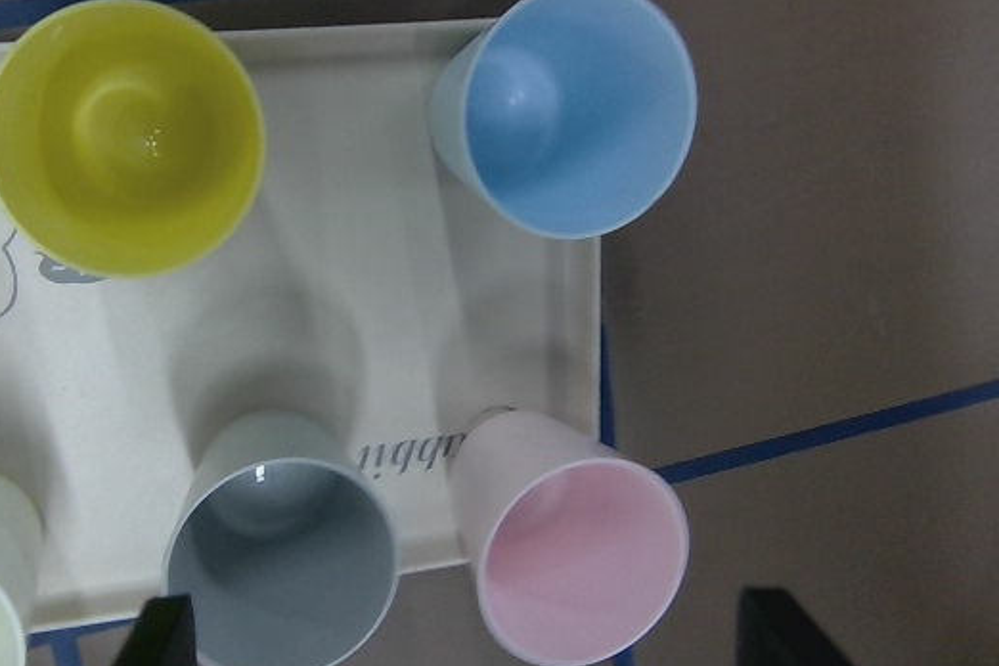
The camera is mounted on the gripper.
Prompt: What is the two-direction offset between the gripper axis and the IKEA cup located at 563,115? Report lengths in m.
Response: Right 0.052 m and up 0.104 m

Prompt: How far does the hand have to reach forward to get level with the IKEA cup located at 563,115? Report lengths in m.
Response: Approximately 0.195 m

